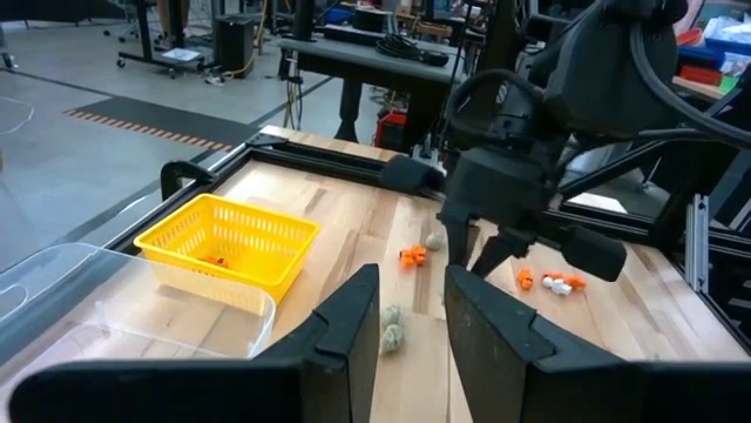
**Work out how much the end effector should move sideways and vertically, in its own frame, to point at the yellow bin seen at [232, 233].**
left by 18.8 centimetres and down by 12.2 centimetres

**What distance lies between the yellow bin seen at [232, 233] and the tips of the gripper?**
39.7 centimetres

